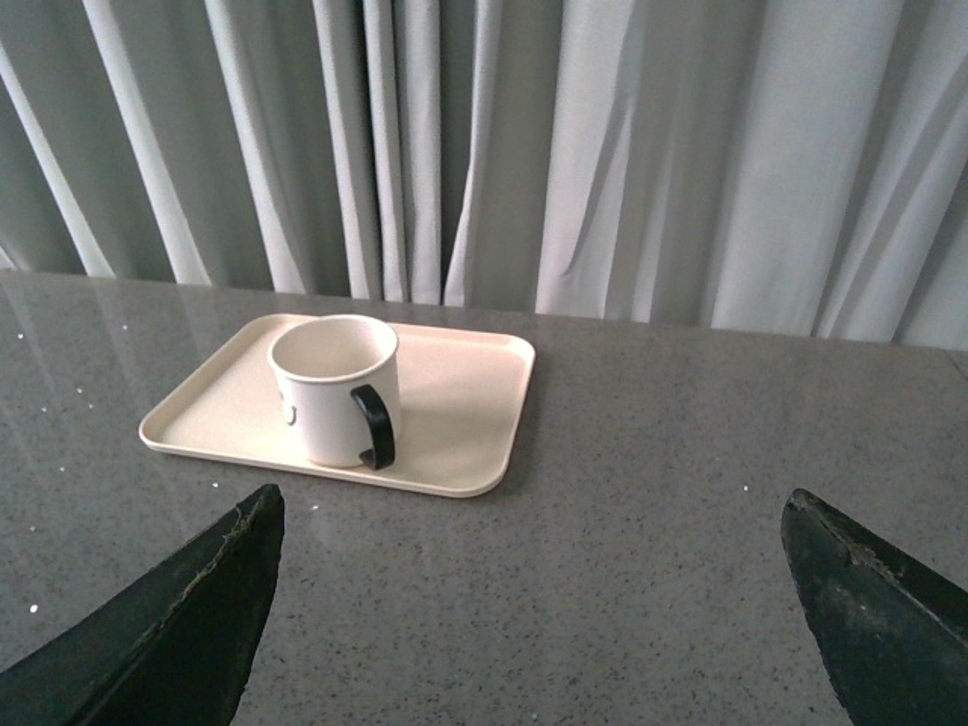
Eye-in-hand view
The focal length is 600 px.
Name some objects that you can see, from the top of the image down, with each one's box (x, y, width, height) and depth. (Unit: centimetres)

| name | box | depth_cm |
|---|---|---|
| grey curtain | [0, 0, 968, 349] | 52.4 |
| beige tray | [139, 315, 396, 183] | 54.3 |
| white mug | [268, 315, 134, 154] | 49.6 |

